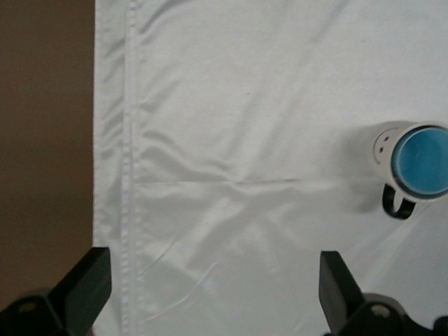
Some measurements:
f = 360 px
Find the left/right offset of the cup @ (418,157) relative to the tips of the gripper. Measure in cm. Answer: 21.5 centimetres to the right.
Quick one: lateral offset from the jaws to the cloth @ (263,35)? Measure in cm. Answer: 4.4 centimetres to the right.
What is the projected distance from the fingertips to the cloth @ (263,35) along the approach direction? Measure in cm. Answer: About 33.3 centimetres.
